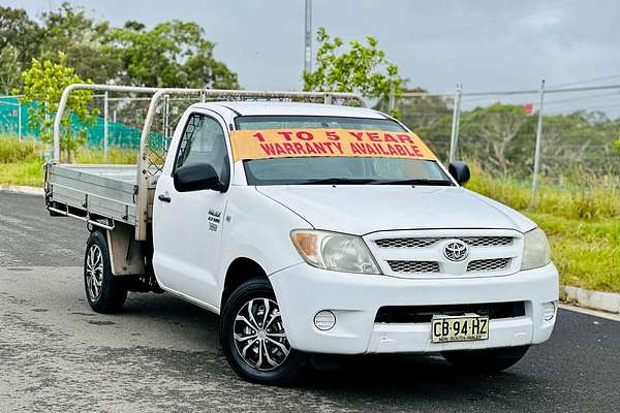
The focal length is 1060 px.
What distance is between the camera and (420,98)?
23.6 metres

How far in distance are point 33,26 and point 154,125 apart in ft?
231

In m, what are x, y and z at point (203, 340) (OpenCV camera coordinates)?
(-0.82, 1.02, 8.07)

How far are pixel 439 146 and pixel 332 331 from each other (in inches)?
635

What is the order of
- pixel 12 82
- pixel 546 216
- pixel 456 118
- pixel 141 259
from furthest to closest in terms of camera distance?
pixel 12 82
pixel 456 118
pixel 546 216
pixel 141 259

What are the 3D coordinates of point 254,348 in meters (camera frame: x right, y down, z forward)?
(-0.35, 0.89, 6.60)

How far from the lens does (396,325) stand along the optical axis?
19.6 ft

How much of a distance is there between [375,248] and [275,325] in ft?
2.83

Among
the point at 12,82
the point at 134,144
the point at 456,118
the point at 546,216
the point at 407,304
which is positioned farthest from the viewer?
the point at 12,82

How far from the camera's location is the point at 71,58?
211 ft

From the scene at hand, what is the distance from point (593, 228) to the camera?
15133mm

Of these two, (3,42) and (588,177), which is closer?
(588,177)

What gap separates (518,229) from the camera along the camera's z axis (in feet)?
21.2

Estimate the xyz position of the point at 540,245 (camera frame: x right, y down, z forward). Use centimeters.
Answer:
(145, 24, 661)

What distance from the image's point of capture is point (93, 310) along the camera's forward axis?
9.16m

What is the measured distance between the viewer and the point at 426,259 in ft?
19.8

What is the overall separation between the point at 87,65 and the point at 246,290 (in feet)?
197

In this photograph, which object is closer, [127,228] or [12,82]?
[127,228]

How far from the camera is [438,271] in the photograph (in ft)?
20.0

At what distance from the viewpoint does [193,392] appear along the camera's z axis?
6359 millimetres

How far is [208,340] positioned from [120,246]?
1285 millimetres

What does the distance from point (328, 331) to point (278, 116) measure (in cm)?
224
